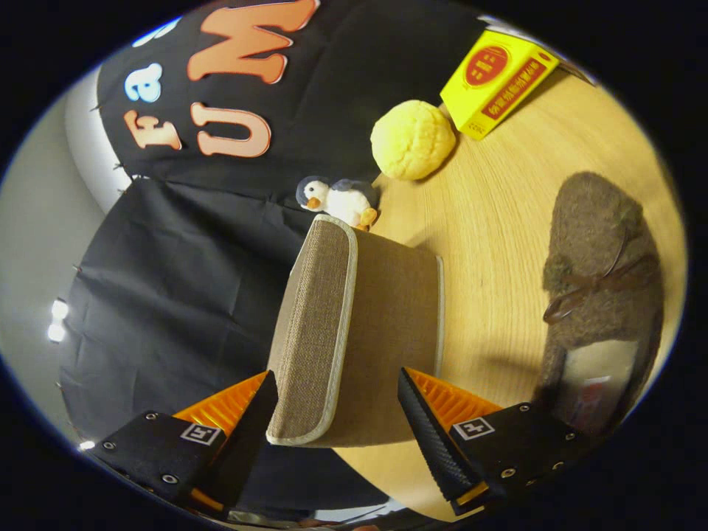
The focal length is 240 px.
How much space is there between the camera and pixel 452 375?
0.229 meters

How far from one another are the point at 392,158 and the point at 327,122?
38.6 cm

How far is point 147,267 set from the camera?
783 mm

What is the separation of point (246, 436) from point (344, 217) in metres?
0.569

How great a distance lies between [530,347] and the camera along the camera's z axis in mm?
156

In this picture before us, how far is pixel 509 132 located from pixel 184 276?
44.60 inches

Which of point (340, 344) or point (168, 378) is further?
point (168, 378)

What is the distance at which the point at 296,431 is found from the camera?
138 millimetres

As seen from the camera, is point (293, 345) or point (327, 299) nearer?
point (293, 345)

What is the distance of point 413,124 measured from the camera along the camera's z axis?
0.303 meters

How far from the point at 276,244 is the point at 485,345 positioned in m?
0.968

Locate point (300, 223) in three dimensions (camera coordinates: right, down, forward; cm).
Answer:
(-23.6, -21.9, 104.7)

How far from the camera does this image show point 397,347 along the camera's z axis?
0.225 metres

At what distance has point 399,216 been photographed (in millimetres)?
478

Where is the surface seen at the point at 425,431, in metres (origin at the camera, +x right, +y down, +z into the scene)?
(0.034, 0.085, 0.080)

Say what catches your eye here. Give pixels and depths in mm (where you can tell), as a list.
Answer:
- small penguin plush (338, 198): 568 mm
- yellow bun-shaped ball (412, 140): 318 mm
- yellow carton (497, 81)
- wooden table (493, 220): 248 mm
- storage box (389, 310): 238 mm

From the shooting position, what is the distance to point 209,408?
0.079 metres

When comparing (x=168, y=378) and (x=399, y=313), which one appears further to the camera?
(x=168, y=378)
